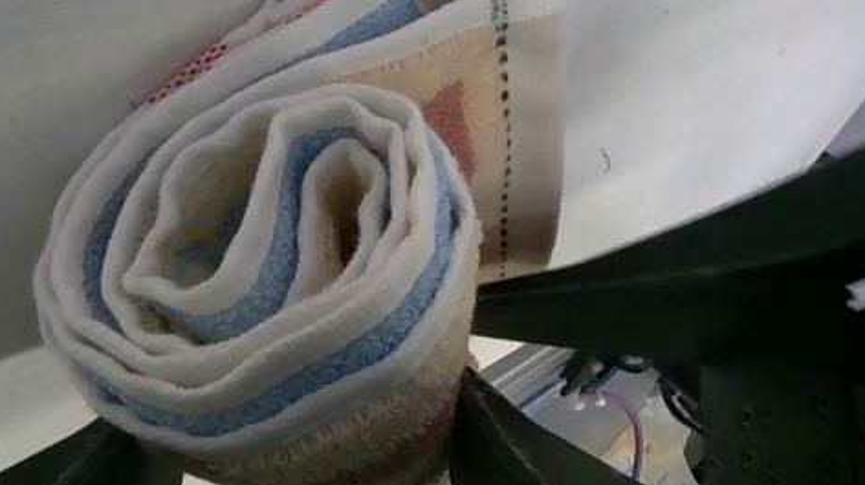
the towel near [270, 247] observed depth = 10 cm
